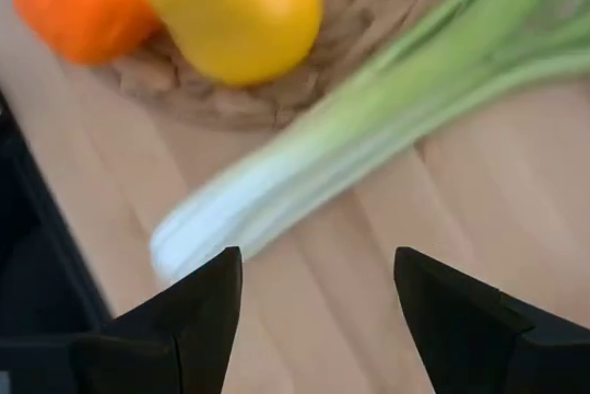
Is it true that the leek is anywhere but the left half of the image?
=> Yes.
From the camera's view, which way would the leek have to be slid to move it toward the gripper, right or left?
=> Left.
